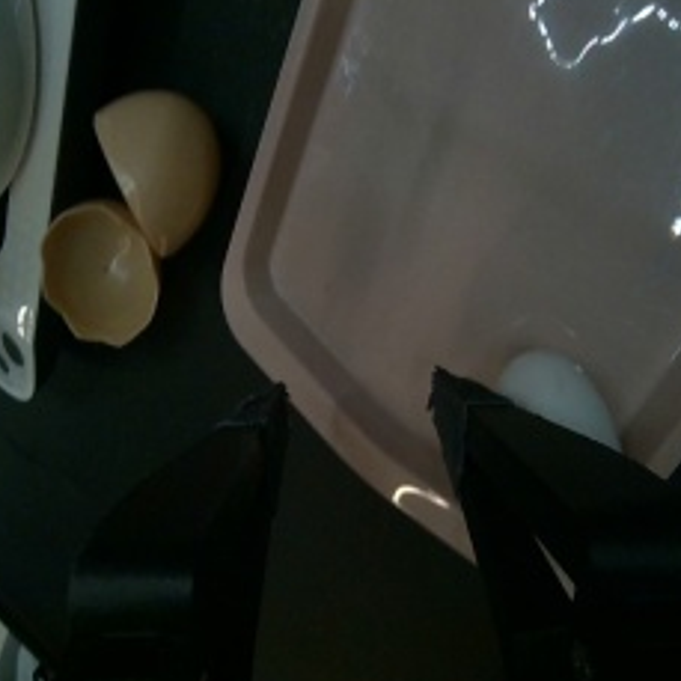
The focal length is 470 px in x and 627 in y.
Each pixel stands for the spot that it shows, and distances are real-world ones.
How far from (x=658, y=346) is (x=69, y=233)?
0.195 m

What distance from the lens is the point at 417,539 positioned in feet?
0.564

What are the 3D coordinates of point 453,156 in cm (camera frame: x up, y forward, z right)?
(4.3, 14.4, 3.5)

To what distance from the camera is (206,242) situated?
0.605 ft

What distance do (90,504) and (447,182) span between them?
214 mm

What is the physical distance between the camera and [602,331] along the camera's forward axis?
0.447 ft

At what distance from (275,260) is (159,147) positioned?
0.049m

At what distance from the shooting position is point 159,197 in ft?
0.491

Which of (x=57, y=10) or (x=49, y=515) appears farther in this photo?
(x=49, y=515)

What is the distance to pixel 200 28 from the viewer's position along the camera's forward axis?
17.0 centimetres

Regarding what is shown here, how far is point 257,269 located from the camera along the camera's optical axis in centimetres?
17.5

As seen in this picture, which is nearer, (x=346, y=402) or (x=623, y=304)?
(x=623, y=304)

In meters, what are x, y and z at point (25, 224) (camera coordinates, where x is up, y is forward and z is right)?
(0.033, 0.176, -0.120)

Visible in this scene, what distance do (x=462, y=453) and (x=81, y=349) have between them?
0.611 ft

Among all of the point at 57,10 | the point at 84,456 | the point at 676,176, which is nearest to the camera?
the point at 676,176

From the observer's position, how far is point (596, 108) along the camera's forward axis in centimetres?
12.8

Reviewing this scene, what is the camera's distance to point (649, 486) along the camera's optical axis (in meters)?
0.079

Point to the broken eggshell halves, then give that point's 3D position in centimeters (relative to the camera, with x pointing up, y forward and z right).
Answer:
[111,209], at (3.4, 16.3, -8.0)
